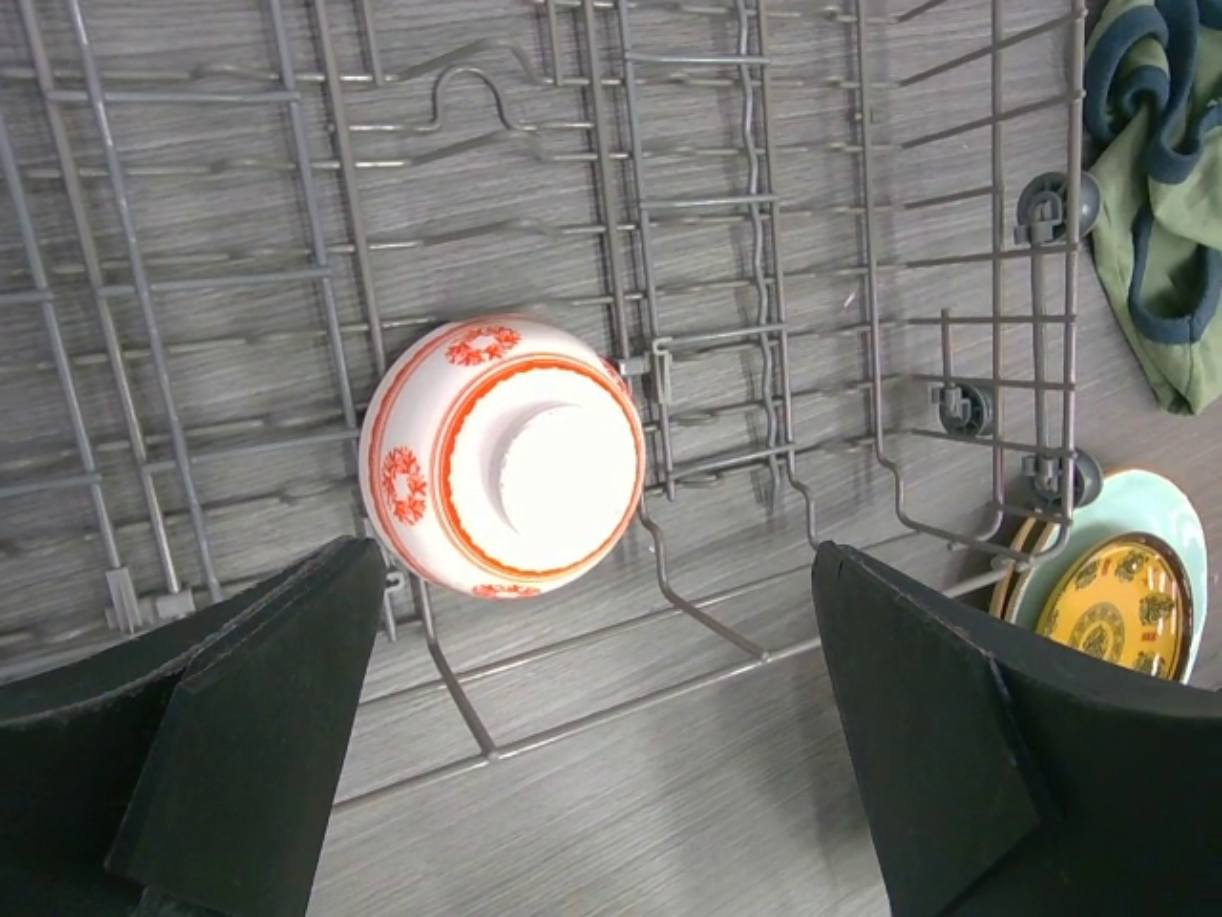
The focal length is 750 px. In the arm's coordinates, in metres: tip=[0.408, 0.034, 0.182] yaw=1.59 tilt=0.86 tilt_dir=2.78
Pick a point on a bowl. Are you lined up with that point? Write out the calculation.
Bowl: pixel (503, 440)
Going straight down, the gripper lands at: (467, 487)
Error right in the picture ≈ 0.010 m
Error up in the picture ≈ 0.016 m
Picture right, in the arm's axes = (cos(yaw), sin(yaw)) = (cos(1.59), sin(1.59)) = (-0.019, 1.000)
Picture up, in the arm's axes = (-sin(yaw), cos(yaw)) = (-1.000, -0.019)
Move = error right · picture right + error up · picture up = 0.010 · (-0.019, 1.000) + 0.016 · (-1.000, -0.019) = (-0.016, 0.010) m
Goal = tip + move = (0.408, 0.034) + (-0.016, 0.010) = (0.392, 0.044) m
Length of the move = √((-0.016)² + 0.010²) = 0.019 m
Lined up (within 0.02 m)? 0.019 < 0.02, so yes
